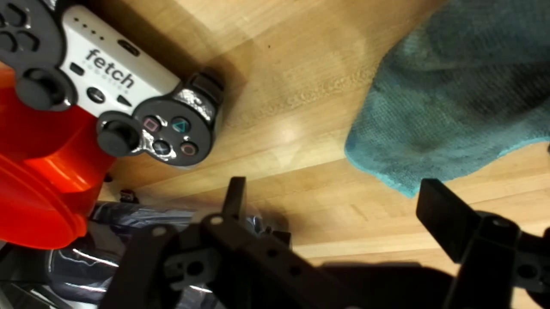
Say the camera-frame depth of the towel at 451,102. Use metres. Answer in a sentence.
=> The range from the camera to the towel at 451,102 is 0.157 metres.
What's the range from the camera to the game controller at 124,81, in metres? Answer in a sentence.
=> Looking through the camera, the game controller at 124,81 is about 0.165 metres away.
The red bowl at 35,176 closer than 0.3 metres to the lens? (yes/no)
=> Yes.
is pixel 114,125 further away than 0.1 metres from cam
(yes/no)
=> Yes.
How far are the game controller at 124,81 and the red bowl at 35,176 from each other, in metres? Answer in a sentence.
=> A string stretched from the game controller at 124,81 to the red bowl at 35,176 would measure 0.077 metres.
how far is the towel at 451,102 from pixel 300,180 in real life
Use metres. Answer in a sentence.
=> Going straight from pixel 300,180 to the towel at 451,102 covers 0.127 metres.
